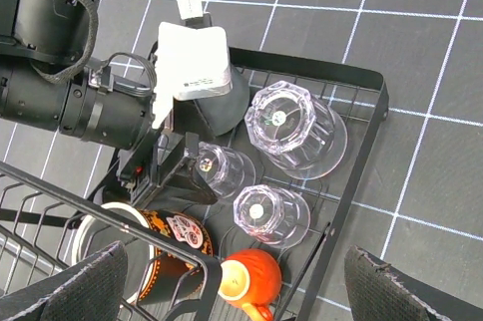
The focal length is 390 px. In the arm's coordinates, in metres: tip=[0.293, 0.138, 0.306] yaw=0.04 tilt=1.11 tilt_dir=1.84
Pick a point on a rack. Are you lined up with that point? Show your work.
Rack: pixel (360, 164)
Where the gripper would land if it went straight down: (353, 268)
Error right in the picture ≈ 0.018 m
Error up in the picture ≈ 0.099 m
Picture right, in the arm's axes = (cos(yaw), sin(yaw)) = (cos(0.04), sin(0.04)) = (0.999, 0.040)
Picture up, in the arm's axes = (-sin(yaw), cos(yaw)) = (-0.040, 0.999)
Move = error right × picture right + error up × picture up = 0.018 × (0.999, 0.040) + 0.099 × (-0.040, 0.999) = (0.014, 0.100) m
Goal = tip + move = (0.293, 0.138) + (0.014, 0.100) = (0.307, 0.238) m
Length of the move = √(0.014² + 0.100²) = 0.101 m
Lined up (within 0.02 m)? 0.101 ≥ 0.02, so no
